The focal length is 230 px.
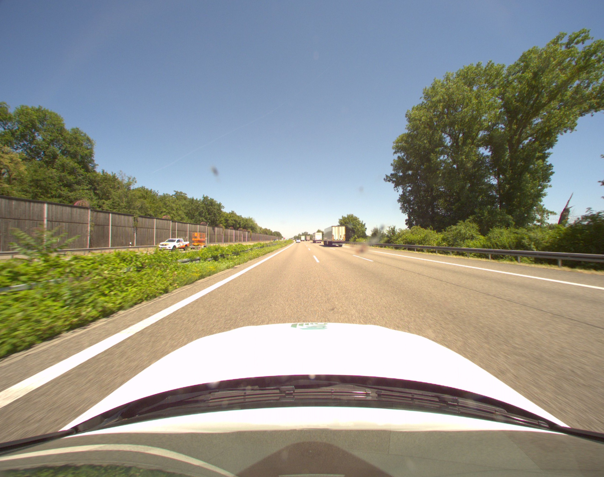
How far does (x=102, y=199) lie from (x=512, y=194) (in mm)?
76519

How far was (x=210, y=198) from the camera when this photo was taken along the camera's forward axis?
6411cm

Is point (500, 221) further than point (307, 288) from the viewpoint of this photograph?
Yes

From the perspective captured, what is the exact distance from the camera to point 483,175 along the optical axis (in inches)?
1640

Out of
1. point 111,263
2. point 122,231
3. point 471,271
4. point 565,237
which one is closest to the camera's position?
point 111,263

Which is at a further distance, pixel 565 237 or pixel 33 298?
pixel 565 237

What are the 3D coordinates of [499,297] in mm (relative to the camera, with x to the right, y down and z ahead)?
(4775, 1464, 5591)

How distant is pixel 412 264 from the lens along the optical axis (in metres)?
12.5

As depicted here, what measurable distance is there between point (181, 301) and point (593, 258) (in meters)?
15.6

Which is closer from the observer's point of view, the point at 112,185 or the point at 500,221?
the point at 500,221

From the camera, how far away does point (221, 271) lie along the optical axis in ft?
36.3

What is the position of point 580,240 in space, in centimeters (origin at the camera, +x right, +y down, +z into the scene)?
(1527, 17, 1260)

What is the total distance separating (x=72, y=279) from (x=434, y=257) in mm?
18921

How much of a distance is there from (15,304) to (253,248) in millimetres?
19393

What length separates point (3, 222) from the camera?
19267mm

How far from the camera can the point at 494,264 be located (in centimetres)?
1215

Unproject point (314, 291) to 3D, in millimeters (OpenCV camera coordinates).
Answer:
(230, 1557, 6598)

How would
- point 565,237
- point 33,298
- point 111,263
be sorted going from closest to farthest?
point 33,298, point 111,263, point 565,237

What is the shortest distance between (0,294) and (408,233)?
112 feet

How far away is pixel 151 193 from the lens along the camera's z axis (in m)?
69.7

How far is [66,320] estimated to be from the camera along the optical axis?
12.6 ft

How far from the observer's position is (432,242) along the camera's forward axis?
75.5ft

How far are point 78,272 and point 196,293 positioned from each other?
258 cm
